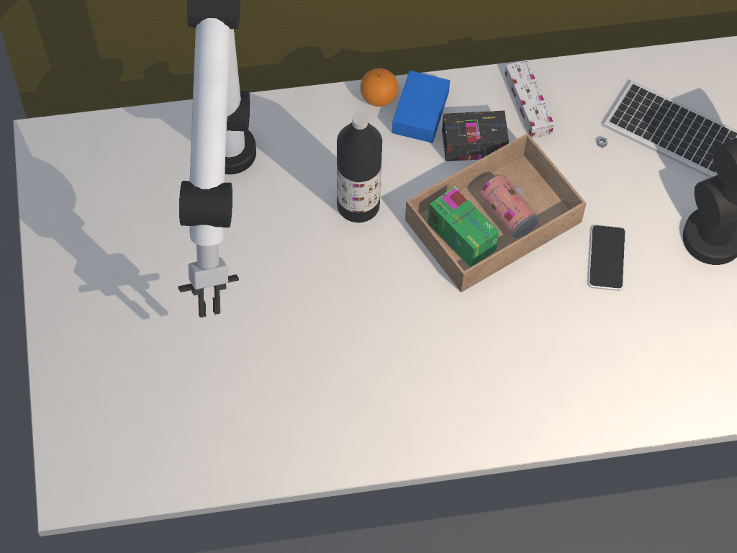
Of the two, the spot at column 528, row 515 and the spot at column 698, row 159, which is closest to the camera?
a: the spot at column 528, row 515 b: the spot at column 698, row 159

b: the spot at column 698, row 159

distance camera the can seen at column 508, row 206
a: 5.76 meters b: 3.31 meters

b: 3.31 meters

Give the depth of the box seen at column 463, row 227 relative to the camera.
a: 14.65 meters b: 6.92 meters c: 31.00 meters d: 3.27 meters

d: 3.27 meters

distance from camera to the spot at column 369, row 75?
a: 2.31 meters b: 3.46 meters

b: 3.46 meters

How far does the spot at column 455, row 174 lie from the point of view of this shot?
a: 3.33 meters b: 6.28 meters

a: 3.33 meters

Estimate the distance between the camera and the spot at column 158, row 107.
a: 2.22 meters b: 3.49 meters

b: 3.49 meters

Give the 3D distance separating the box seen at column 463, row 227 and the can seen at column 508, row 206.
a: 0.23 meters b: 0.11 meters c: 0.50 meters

b: 0.11 meters

